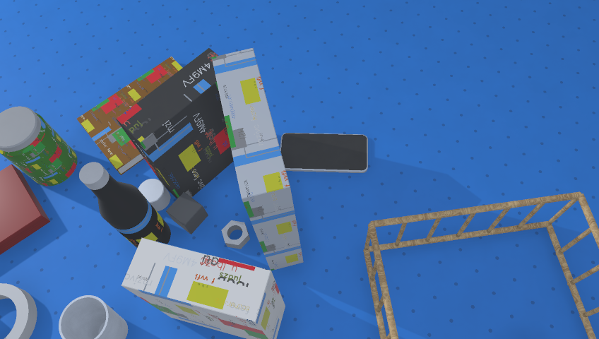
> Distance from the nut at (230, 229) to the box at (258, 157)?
Approx. 11.0 inches.
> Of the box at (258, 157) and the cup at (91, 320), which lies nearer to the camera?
The box.
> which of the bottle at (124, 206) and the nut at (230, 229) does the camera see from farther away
The nut.
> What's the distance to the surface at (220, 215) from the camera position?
Approx. 32.0 inches.
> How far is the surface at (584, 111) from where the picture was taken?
Approx. 34.0 inches.
